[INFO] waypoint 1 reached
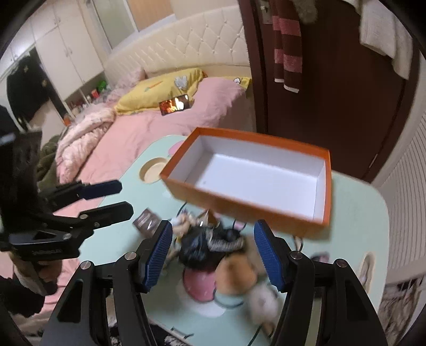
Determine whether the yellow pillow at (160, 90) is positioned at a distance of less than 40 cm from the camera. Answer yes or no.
no
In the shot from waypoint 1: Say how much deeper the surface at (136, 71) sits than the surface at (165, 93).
Behind the surface at (165, 93), at a greater camera distance, sits the surface at (136, 71), by 35.1 cm.
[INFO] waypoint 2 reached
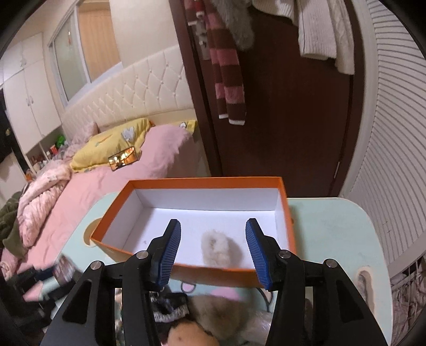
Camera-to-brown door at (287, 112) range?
The estimated depth of the brown door at (287, 112) from the camera is 61.6 cm.
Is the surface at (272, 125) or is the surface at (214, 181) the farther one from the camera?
In terms of distance to the camera, between the surface at (272, 125) and the surface at (214, 181) the larger belongs to the surface at (272, 125).
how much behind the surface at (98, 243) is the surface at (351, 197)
The extra depth of the surface at (351, 197) over the surface at (98, 243) is 48.2 cm.
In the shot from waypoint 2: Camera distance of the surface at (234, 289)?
The distance between the lens and the surface at (234, 289) is 15.8 cm.
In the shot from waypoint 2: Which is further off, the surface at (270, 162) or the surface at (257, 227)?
Of the pair the surface at (270, 162) and the surface at (257, 227), the one farther out is the surface at (270, 162).
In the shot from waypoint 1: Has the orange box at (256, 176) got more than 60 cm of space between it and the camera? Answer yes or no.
no
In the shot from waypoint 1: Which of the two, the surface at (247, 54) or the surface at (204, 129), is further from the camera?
Between the surface at (247, 54) and the surface at (204, 129), the one lying at greater depth is the surface at (247, 54).
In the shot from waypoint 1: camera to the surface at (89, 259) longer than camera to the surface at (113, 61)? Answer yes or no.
no
